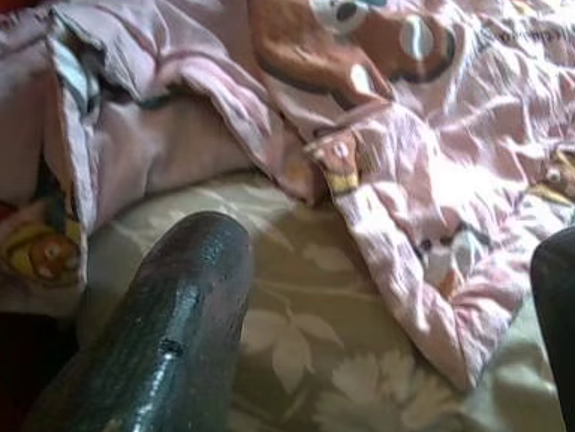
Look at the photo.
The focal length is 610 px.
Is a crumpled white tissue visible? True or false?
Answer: False.
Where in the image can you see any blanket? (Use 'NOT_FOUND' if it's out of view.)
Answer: [466, 117]
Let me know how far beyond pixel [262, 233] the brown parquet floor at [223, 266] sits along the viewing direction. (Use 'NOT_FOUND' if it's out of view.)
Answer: NOT_FOUND
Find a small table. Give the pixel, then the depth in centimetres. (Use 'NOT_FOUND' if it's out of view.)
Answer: NOT_FOUND
